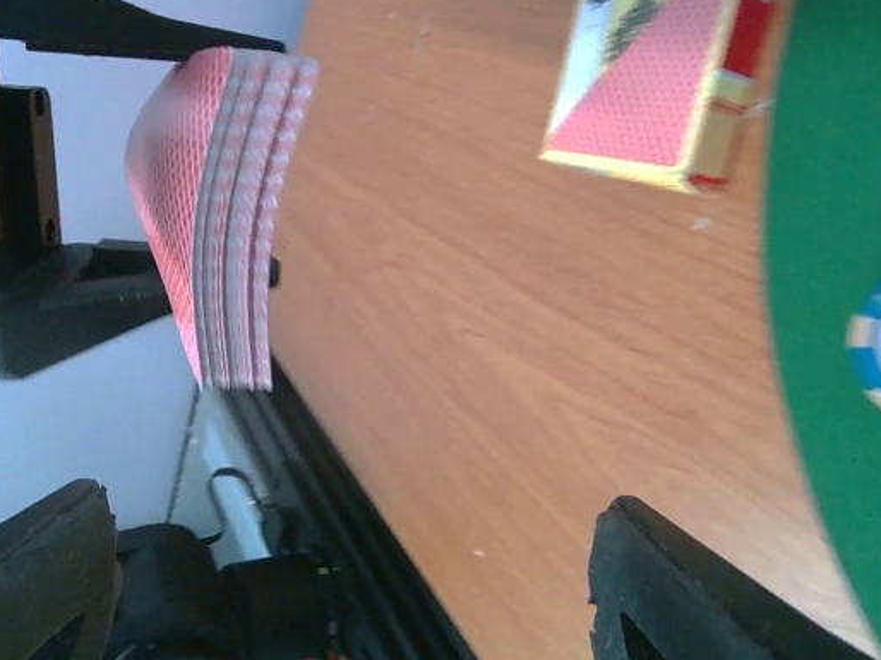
State the lateral offset of the blue-white chip with respect to the gripper tips. (in m)
Answer:
It comes to 0.127 m to the right.
Tell me how much farther the gripper must advance to line up with the blue-white chip. (in m)
Answer:
0.075 m.
